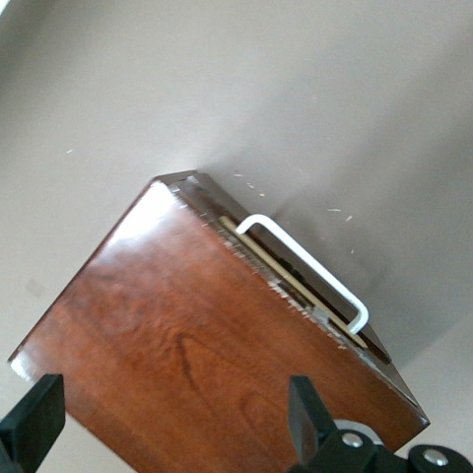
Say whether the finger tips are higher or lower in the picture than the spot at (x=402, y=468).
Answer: higher
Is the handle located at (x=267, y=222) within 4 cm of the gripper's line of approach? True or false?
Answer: false
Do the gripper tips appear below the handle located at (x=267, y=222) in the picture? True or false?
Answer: true
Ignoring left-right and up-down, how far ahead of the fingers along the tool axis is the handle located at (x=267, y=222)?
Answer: 22.7 cm
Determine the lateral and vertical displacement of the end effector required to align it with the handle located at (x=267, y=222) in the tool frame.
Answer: 7.7 cm right, then 6.1 cm up
